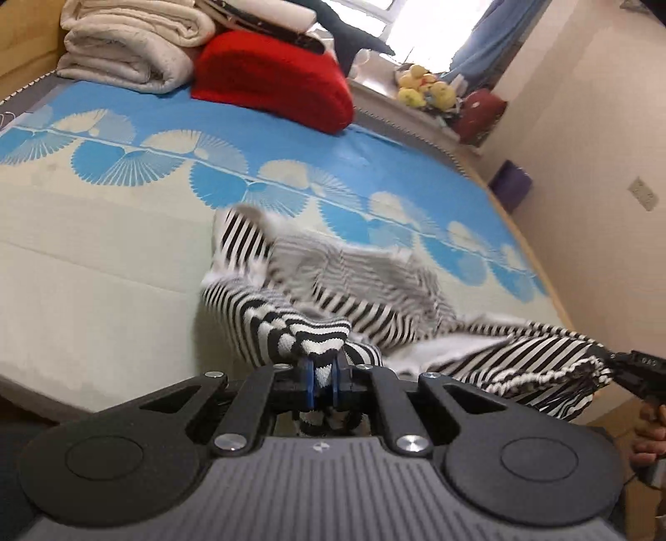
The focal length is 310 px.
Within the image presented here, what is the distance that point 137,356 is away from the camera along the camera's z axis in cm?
32.0

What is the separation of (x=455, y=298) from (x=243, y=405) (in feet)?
2.35

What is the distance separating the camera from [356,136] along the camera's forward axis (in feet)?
3.62

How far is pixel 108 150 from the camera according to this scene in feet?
1.66

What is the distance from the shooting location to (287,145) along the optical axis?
0.84 m

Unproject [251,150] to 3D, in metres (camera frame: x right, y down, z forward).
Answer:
(-0.202, -0.329, 0.730)

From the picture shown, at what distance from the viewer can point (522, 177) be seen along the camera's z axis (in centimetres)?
138.8

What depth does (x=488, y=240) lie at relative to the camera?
3.365 feet

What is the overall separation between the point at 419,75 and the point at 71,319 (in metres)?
1.83

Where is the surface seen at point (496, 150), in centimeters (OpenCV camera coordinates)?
(98.2, -75.3, 151.6)

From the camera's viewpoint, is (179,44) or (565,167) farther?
(565,167)

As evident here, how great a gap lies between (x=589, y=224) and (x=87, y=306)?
175.8cm

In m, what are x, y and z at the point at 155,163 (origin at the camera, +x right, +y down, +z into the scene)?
(-0.369, -0.244, 0.548)

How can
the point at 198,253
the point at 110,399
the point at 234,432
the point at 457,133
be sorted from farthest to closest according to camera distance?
the point at 457,133
the point at 198,253
the point at 110,399
the point at 234,432

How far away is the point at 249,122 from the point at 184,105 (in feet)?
0.70

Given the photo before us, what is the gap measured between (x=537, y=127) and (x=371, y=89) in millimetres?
1036

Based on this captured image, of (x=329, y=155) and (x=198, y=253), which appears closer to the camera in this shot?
(x=198, y=253)

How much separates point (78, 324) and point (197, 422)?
0.37 meters

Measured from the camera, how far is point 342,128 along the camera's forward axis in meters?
1.00

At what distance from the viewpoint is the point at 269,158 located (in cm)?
74.7

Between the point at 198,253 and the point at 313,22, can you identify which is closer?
the point at 198,253

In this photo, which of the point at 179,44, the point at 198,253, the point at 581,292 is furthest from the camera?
the point at 581,292

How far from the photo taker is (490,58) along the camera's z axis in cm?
150.3
